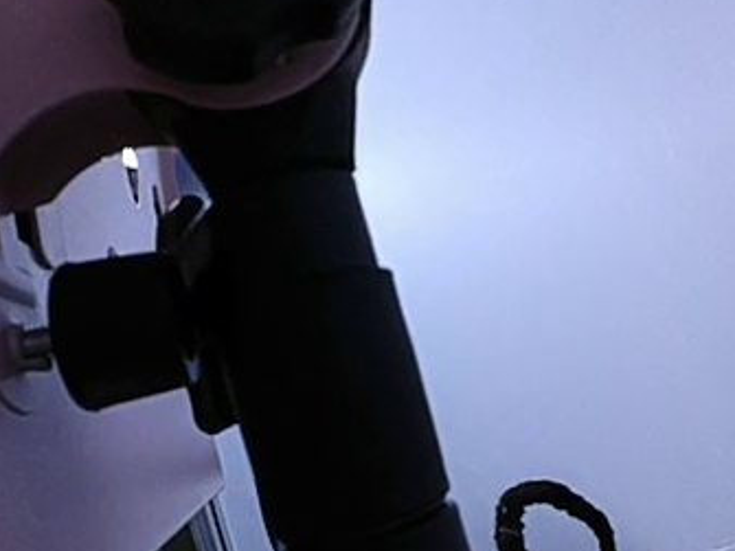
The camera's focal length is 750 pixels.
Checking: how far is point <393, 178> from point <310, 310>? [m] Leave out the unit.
0.706
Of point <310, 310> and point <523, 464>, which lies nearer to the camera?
point <310, 310>
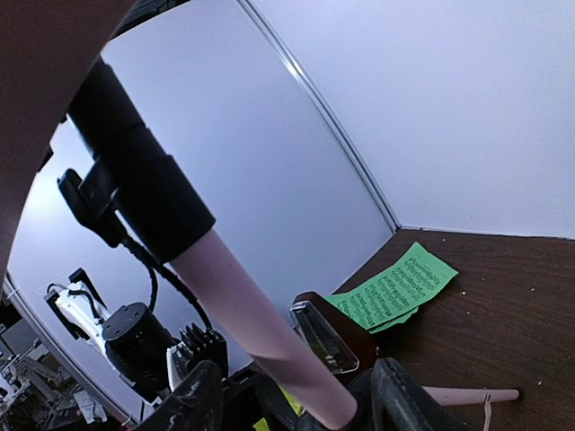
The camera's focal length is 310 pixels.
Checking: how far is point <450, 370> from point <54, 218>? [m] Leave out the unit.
0.910
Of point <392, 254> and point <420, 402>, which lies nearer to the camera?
point <420, 402>
